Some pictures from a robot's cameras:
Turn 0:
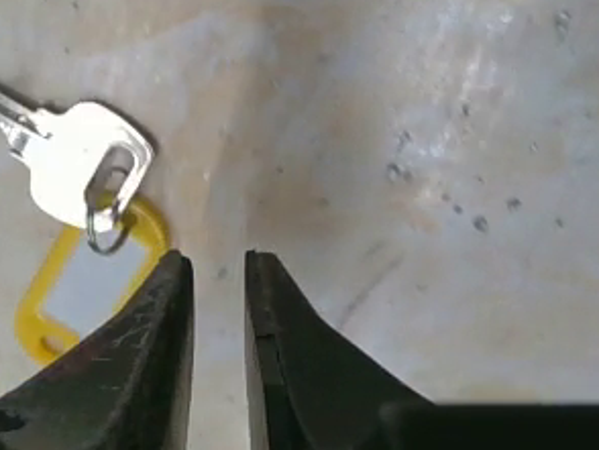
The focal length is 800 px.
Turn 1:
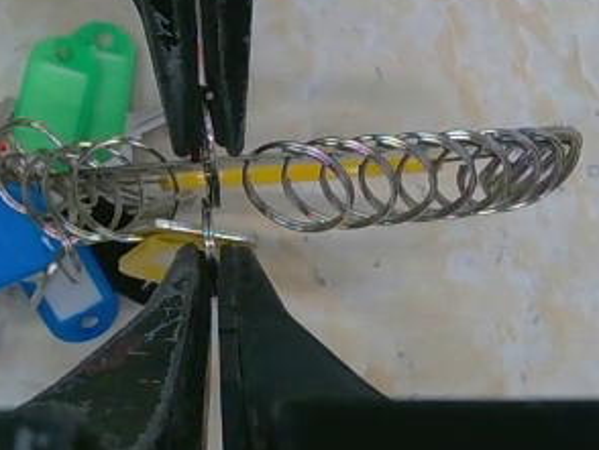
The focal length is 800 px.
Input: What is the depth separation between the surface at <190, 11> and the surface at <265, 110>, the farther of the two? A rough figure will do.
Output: Compared with the surface at <190, 11>, the surface at <265, 110> is farther from the lens by 6 inches.
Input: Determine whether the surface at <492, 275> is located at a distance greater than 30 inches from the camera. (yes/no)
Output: No
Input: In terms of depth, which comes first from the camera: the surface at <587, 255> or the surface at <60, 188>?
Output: The surface at <587, 255> and the surface at <60, 188> differ in depth, and the closer of them is the surface at <60, 188>.
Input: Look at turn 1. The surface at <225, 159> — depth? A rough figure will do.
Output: The estimated depth of the surface at <225, 159> from the camera is 6 inches.
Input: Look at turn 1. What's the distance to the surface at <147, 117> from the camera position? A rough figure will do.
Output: The surface at <147, 117> appears at a camera distance of 10 inches.
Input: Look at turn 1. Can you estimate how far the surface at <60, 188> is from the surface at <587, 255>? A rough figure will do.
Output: In the real scene, the surface at <587, 255> and the surface at <60, 188> are separated by 9 inches, point to point.
